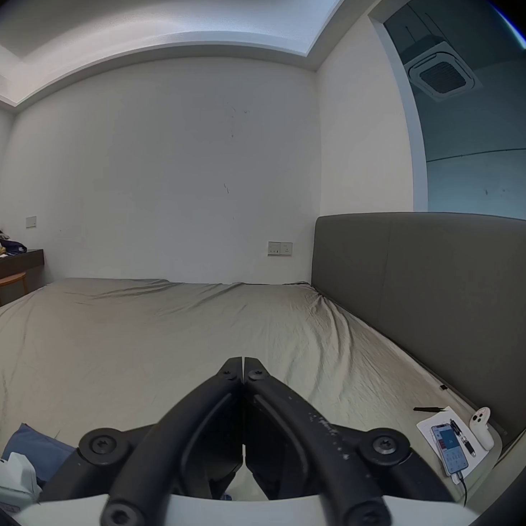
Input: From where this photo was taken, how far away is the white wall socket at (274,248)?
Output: That's 140.1cm.
